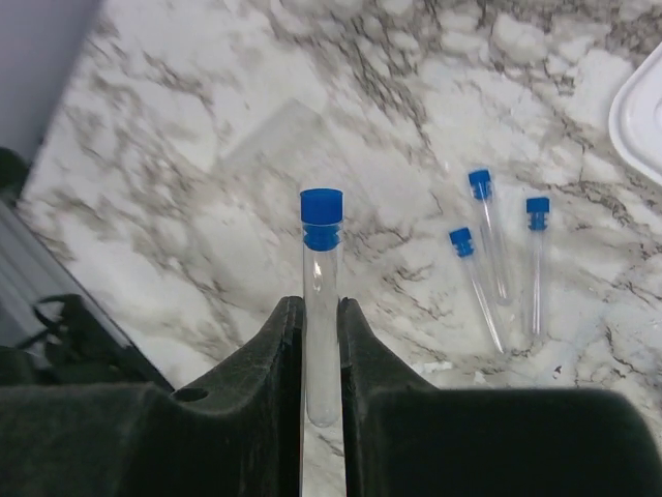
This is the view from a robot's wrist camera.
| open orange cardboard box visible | no |
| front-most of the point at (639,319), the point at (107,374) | point at (639,319) |
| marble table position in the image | (208,155) |
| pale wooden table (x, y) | can't see any pale wooden table |
